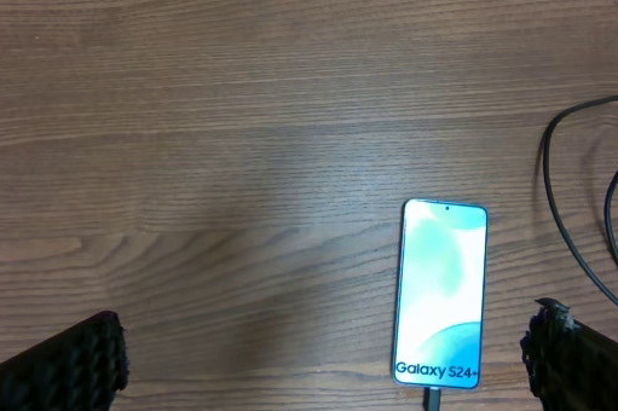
From the wrist camera view, is the phone on the gripper's left side? (Y/N)
N
Depth to the phone, please. Use cm. Leave out the unit.
34.1
